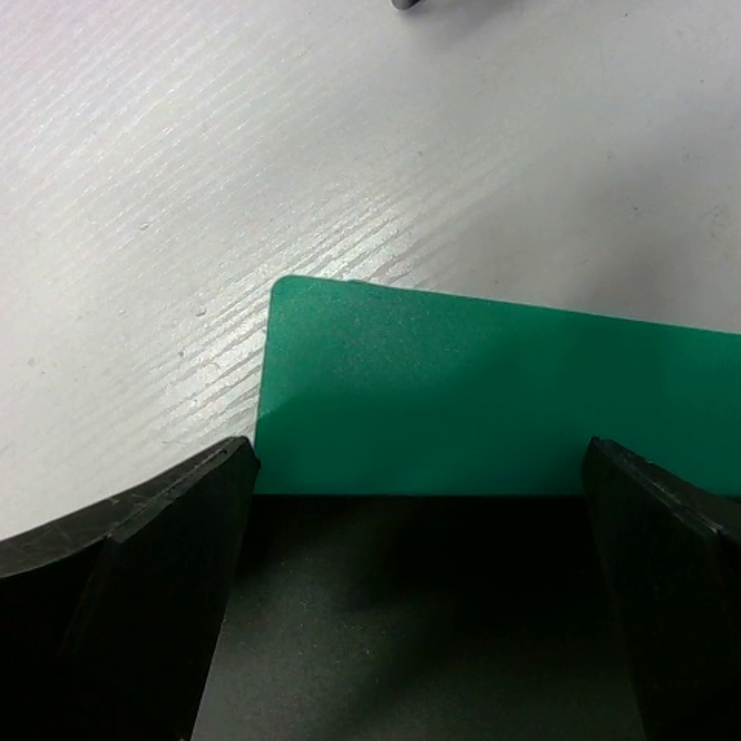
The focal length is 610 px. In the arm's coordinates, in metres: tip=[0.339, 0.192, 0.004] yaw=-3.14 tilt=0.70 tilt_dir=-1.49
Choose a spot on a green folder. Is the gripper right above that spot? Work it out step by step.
Green folder: at (547, 403)
Where the gripper would land: (416, 453)
Offset right in the picture ≈ 0.032 m
Offset up in the picture ≈ 0.013 m
Picture right, in the arm's axes = (cos(yaw), sin(yaw)) = (cos(-3.14), sin(-3.14)) = (-1.000, -0.002)
Picture up, in the arm's axes = (-sin(yaw), cos(yaw)) = (0.002, -1.000)
Move = offset right × picture right + offset up × picture up = 0.032 × (-1.000, -0.002) + 0.013 × (0.002, -1.000) = (-0.032, -0.013) m
Target = tip + move = (0.339, 0.192) + (-0.032, -0.013) = (0.307, 0.179) m
Length of the move = √((-0.032)² + (-0.013)²) = 0.035 m
Lined up (within 0.02 m)? 0.035 ≥ 0.02, so no
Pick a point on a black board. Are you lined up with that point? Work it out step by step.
Black board: at (422, 616)
Where the gripper would land: (416, 453)
Offset right in the picture ≈ 0.002 m
Offset up in the picture ≈ -0.041 m
Picture right, in the arm's axes = (cos(yaw), sin(yaw)) = (cos(-3.14), sin(-3.14)) = (-1.000, -0.002)
Picture up, in the arm's axes = (-sin(yaw), cos(yaw)) = (0.002, -1.000)
Move = offset right × picture right + offset up × picture up = 0.002 × (-1.000, -0.002) + (-0.041) × (0.002, -1.000) = (-0.002, 0.041) m
Target = tip + move = (0.339, 0.192) + (-0.002, 0.041) = (0.337, 0.233) m
Length of the move = √((-0.002)² + 0.041²) = 0.041 m
Lined up (within 0.02 m)? 0.041 ≥ 0.02, so no
